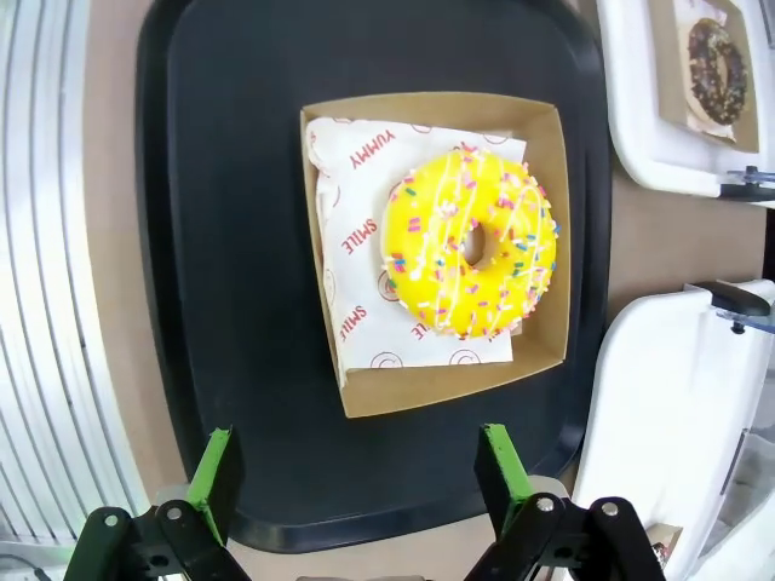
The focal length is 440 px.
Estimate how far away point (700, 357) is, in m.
0.331
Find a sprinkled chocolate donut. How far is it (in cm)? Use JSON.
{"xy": [719, 96], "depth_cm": 25.2}
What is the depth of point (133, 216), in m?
0.186
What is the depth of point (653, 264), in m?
0.290
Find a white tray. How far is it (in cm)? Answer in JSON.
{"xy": [666, 157], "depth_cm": 26.6}
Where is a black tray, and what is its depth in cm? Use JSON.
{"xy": [230, 69], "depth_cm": 18.5}
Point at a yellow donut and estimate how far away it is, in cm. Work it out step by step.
Pixel: (469, 188)
Edges: (429, 162), (511, 327)
Size in the image = √((511 − 429)² + (327 − 162)²) = 184 px
True size ≈ 9.0 cm
Depth = focal length × true size / size in the image = 440 × 9.0 / 184 = 21.5 cm
